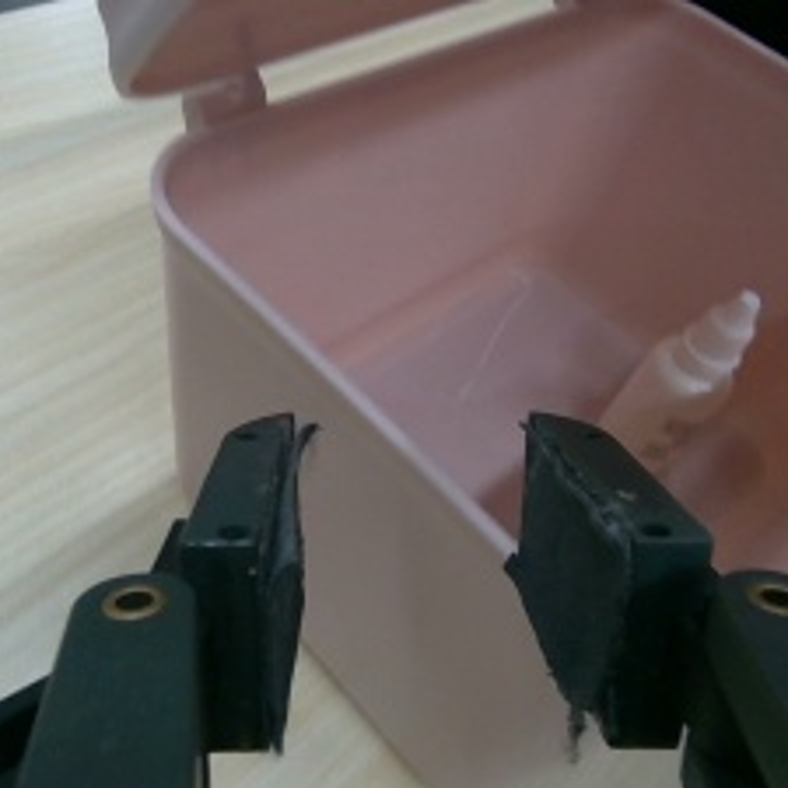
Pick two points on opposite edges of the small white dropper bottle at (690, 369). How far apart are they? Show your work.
True size ≈ 2.9 cm
Opposite edges: (661, 344), (727, 402)
Size in pixels = √((727 - 661)² + (402 - 344)²) = 88 px
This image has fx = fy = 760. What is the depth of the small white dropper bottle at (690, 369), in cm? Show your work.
Depth = focal length × true size / size in pixels = 760 × 2.9 / 88 = 25.0 cm
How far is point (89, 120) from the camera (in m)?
0.37
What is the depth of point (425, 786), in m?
0.22
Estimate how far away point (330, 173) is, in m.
0.23
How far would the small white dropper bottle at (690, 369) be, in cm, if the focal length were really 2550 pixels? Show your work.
Depth = focal length × true size / size in pixels = 2550 × 2.9 / 88 = 84.0 cm
